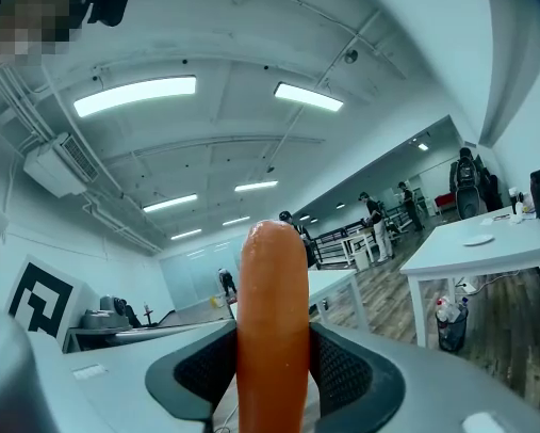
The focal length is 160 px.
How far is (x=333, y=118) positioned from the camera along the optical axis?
3247 mm

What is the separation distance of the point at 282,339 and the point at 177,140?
3.211 meters

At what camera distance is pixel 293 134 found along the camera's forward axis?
345.7 cm

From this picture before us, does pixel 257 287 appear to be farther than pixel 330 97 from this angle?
No

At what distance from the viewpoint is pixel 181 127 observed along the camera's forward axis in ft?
7.596

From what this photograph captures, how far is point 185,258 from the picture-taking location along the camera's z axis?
5004mm

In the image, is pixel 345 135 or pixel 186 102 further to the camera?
pixel 345 135

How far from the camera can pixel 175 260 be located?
16.103 feet

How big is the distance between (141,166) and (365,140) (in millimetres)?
4520

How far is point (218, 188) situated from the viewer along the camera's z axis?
492.2cm

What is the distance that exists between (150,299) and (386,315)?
5.168 m

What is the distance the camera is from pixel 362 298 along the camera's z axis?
71.97 inches

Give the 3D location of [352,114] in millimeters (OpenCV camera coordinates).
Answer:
(1789, -2328, 3144)

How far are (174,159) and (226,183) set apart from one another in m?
1.986

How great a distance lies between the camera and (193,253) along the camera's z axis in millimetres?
5111

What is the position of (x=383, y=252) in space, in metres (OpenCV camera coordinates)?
(2.472, 0.707, 2.974)

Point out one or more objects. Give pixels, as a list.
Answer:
- sausage [272, 361]

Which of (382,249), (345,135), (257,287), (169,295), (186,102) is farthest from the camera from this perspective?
(169,295)
